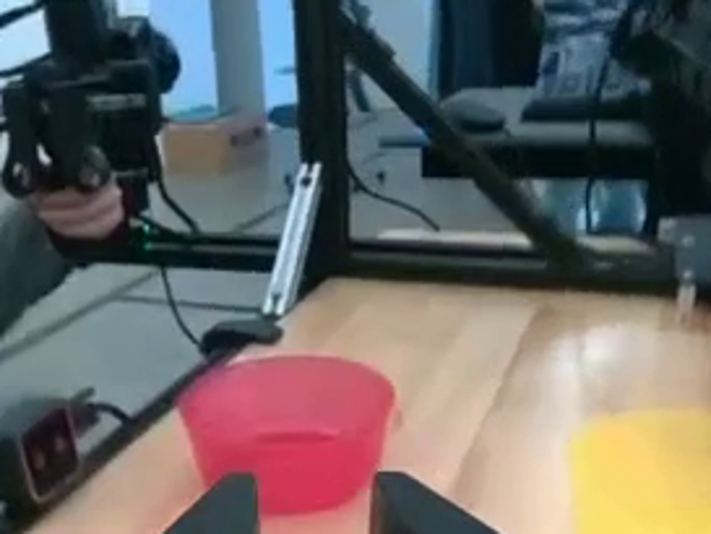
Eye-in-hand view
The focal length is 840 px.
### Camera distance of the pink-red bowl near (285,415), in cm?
The camera is 49.4 centimetres from the pink-red bowl near (285,415).

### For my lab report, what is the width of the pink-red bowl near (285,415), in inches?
I'd put it at 3.9 inches.

